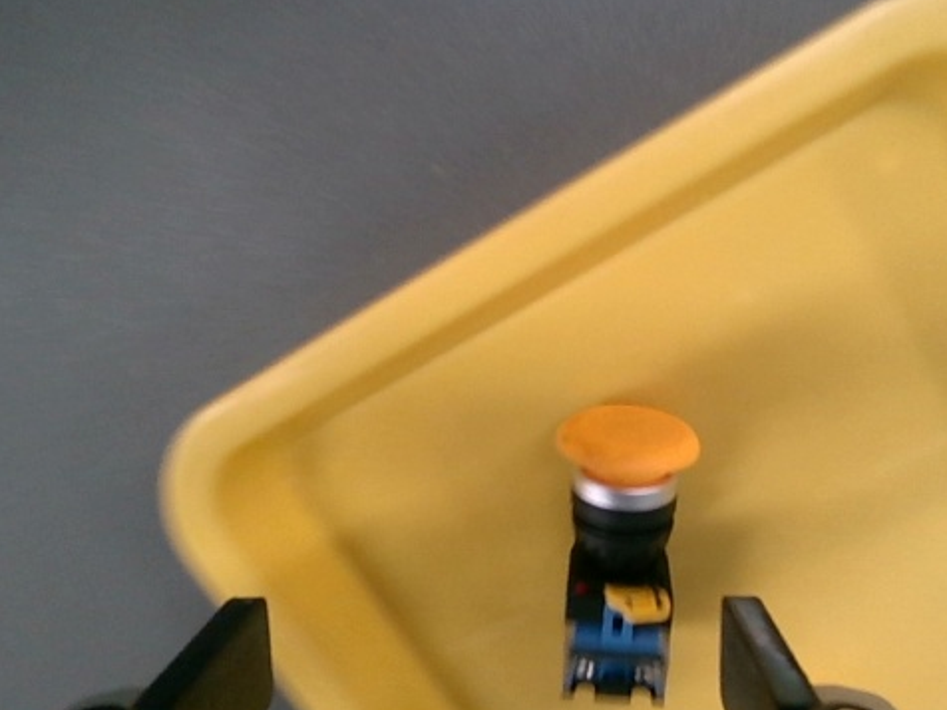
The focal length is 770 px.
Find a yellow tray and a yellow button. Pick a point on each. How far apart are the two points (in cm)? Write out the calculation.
Yellow tray: pixel (876, 265), depth ≈ 21.2 cm
Yellow button: pixel (629, 448), depth ≈ 20.5 cm
Gap across the image ≈ 8.5 cm
Depth gap = 21.2 - 20.5 = 0.7 cm
Distance = √(gap across the image² + depth gap²) = √(8.5² + 0.7²) = 8.5 cm
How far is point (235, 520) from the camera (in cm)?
22.7
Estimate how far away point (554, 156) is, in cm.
21.5
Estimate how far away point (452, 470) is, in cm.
24.3
